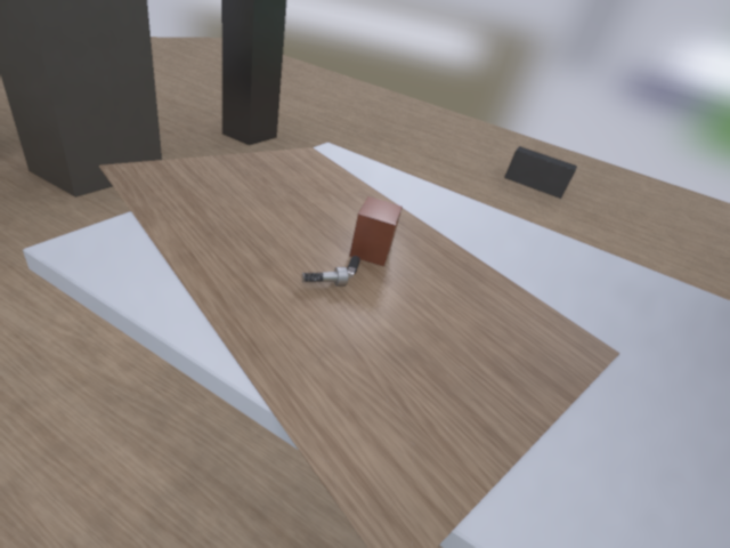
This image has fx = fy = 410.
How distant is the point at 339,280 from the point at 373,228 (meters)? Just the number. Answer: 0.084
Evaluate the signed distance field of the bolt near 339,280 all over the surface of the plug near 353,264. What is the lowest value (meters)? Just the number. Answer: 0.006
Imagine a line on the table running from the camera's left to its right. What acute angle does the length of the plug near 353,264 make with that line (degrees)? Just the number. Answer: 79
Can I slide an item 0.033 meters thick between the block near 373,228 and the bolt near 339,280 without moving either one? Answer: yes
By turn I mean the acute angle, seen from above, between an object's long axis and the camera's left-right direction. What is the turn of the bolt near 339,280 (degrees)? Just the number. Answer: 17
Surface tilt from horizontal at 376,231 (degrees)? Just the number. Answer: 90
